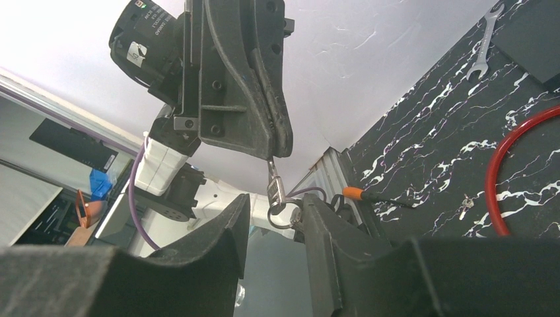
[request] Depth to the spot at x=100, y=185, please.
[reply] It's roughly 2426mm from the lens.
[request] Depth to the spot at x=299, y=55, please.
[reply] It's roughly 676mm from the lens.
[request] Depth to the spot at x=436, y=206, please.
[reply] It's roughly 474mm from the lens.
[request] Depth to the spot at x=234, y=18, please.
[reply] It's roughly 178mm from the lens.
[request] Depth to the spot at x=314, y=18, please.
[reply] It's roughly 632mm from the lens.
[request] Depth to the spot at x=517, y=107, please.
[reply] It's roughly 441mm from the lens.
